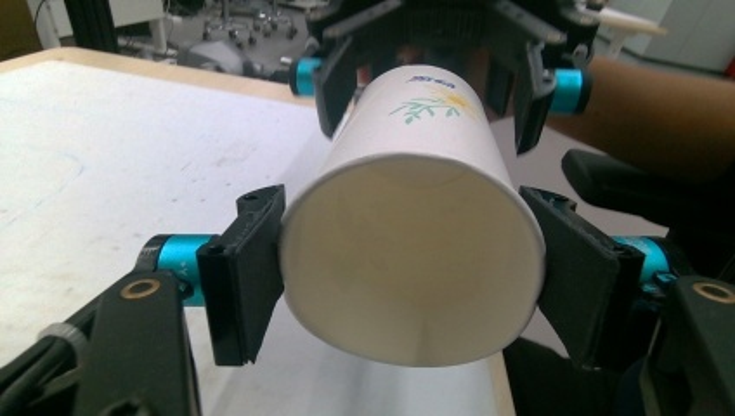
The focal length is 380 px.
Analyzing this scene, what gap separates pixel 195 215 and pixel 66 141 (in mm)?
158

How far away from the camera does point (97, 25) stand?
1.084 meters

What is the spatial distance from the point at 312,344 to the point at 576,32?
19.1 centimetres

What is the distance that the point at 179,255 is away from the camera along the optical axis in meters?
0.078

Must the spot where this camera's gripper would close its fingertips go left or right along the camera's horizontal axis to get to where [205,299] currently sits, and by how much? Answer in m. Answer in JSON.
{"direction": "left", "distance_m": 0.041}

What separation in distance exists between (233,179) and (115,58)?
15.25 inches

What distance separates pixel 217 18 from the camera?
10.542 feet

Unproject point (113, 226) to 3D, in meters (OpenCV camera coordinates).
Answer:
(-0.168, 0.012, 0.247)

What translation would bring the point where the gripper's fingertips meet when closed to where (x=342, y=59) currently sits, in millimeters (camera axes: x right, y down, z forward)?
(-20, -68, 40)

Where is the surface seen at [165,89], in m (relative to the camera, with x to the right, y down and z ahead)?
(-0.238, -0.139, 0.441)

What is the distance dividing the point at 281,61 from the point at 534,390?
107.07 inches

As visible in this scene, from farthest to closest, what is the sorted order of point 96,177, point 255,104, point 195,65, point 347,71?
point 195,65 → point 255,104 → point 96,177 → point 347,71

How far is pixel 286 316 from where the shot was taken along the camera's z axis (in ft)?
0.691

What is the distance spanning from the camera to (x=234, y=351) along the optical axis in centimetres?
7.6

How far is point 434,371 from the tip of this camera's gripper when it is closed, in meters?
0.117

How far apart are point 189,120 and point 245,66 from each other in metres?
1.667

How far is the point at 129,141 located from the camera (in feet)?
1.099

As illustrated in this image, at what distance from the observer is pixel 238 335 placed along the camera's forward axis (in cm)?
7.4

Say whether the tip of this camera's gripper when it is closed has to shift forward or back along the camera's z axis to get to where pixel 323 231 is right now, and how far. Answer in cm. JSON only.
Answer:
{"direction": "back", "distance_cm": 3.0}

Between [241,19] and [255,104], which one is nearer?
[255,104]

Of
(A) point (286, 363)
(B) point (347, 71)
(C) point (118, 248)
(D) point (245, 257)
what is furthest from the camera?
(C) point (118, 248)

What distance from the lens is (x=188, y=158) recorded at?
0.327 meters

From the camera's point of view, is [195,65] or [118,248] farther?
[195,65]

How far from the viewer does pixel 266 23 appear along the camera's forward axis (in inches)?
134.53

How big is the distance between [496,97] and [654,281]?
14.1 cm

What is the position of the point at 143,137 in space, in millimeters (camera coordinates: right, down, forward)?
(-207, -64, 344)

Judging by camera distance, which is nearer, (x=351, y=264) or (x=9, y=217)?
(x=351, y=264)
